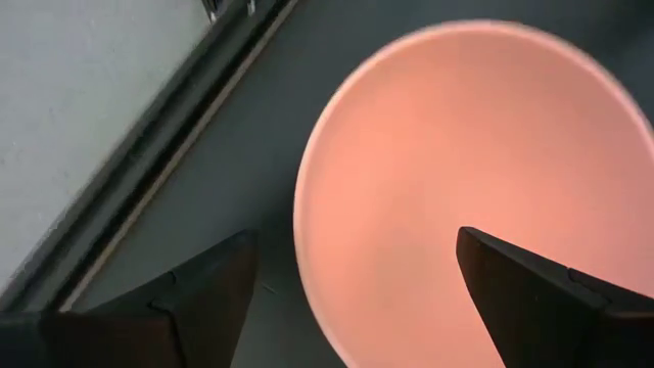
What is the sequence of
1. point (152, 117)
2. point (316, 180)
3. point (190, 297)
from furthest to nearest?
point (152, 117) → point (316, 180) → point (190, 297)

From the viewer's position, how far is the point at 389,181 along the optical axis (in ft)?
0.614

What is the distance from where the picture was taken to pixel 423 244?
19.2cm

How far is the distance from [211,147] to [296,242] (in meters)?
0.099

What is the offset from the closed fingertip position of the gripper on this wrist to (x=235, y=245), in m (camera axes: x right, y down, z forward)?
(-0.036, -0.003, -0.020)

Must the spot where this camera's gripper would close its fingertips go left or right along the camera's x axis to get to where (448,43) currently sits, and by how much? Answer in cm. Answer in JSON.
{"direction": "right", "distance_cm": 3.5}

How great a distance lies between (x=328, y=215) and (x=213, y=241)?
75mm

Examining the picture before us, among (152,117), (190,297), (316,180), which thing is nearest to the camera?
(190,297)

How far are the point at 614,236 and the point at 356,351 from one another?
0.128m

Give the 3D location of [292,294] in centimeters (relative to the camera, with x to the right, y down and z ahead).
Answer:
(-2.1, 6.1, 18.6)

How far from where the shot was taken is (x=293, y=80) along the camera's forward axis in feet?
0.648

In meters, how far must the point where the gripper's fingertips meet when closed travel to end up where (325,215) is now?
0.038

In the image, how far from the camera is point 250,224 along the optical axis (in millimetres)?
187

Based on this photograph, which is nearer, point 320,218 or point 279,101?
point 320,218

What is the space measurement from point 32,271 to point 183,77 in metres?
0.126

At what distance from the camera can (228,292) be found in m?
0.081

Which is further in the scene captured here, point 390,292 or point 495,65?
point 390,292

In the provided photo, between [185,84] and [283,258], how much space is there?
11.0 centimetres

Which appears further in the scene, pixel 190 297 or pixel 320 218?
pixel 320 218

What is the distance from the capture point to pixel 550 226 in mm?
170

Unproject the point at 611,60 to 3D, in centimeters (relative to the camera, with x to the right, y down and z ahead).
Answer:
(19.4, -8.7, 22.5)

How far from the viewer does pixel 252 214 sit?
0.615ft

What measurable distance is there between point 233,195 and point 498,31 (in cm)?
14.8

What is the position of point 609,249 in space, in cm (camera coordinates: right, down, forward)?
(12.8, 2.9, 15.0)

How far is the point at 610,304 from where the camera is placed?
0.059 meters

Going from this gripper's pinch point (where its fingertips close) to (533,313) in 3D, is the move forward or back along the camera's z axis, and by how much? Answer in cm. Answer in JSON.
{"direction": "back", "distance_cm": 3.7}

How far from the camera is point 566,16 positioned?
0.224 m
